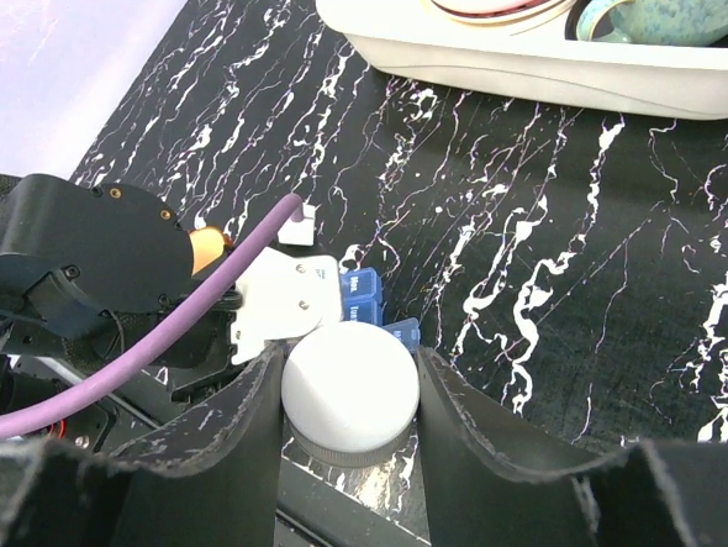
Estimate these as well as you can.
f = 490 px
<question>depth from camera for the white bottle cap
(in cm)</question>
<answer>12.9</answer>
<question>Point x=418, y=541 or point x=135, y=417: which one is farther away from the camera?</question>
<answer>point x=135, y=417</answer>
